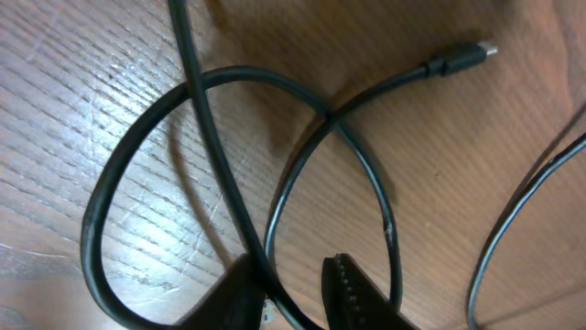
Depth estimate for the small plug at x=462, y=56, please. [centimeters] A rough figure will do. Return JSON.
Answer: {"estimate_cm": 11}
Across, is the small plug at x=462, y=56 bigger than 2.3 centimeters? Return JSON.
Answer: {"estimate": false}
